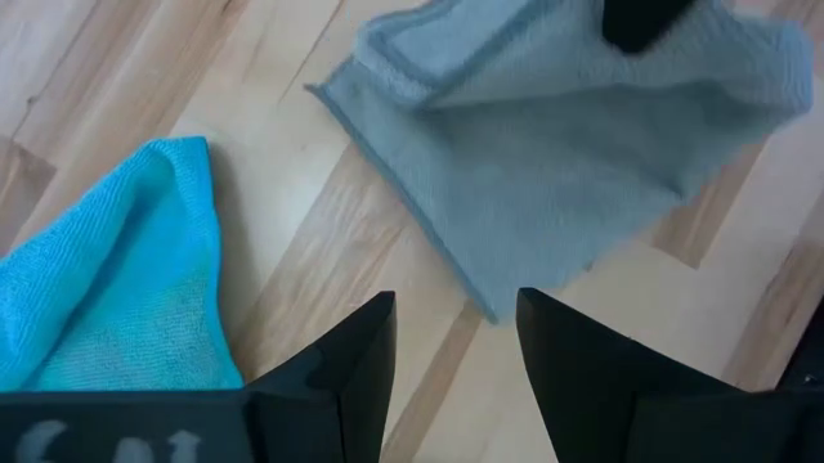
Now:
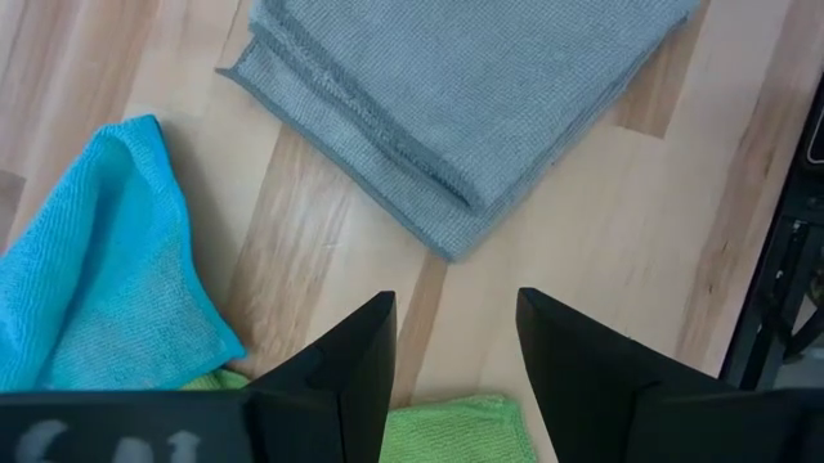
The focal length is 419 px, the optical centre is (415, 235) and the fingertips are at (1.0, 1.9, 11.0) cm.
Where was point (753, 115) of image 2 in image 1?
[783, 265]
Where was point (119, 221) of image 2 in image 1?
[145, 237]
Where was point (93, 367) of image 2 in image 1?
[88, 384]
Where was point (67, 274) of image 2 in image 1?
[81, 282]
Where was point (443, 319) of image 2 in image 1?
[461, 380]
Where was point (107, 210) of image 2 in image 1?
[135, 224]
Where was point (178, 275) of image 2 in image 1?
[199, 309]
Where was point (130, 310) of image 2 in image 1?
[140, 333]
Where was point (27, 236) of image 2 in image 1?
[50, 235]
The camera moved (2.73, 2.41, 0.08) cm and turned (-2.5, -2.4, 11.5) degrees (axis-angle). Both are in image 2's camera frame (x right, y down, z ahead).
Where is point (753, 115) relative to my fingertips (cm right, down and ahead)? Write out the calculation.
Same point in image 1: (783, 265)
Lens distortion: small
Without the rotation = (783, 265) rotated by (2.5, 2.4, -11.5) degrees = (813, 169)
Parallax in x = 813 - 753 = 60 px
Pixels from centre = 813 - 415 = 398 px
Depth = (focal length × move right - pixels from centre × move ahead) / parallax = (419 × 2.73 - 398 × 0.08) / 60 = (1143.87 - 31.84) / 60 = 1112.03 / 60 = 18.5 cm
Right of the camera ≈ 15.2 cm
Down from the camera ≈ -5.4 cm
Offset = (right, down, depth) - fingertips = (15.2, -5.4, 18.5) - (1.0, 1.9, 11.0) = (14.2, -7.3, 7.5) cm
Is that point where the fingertips would close? no
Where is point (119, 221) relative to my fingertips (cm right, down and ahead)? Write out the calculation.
Same point in image 1: (145, 237)
Lens distortion: small
Without the rotation = (145, 237) rotated by (2.5, 2.4, -11.5) degrees = (173, 270)
Parallax in x = 173 - 119 = 54 px
Pixels from centre = 173 - 415 = -242 px
Depth = (focal length × move right - pixels from centre × move ahead) / parallax = (419 × 2.73 - (-242) × 0.08) / 54 = (1143.87 - (-19.36)) / 54 = 1163.23 / 54 = 21.5 cm
Right of the camera ≈ -15.5 cm
Down from the camera ≈ -0.7 cm
Offset = (right, down, depth) - fingertips = (-15.5, -0.7, 21.5) - (1.0, 1.9, 11.0) = (-16.5, -2.6, 10.5) cm
Is that point where the fingertips would close? no
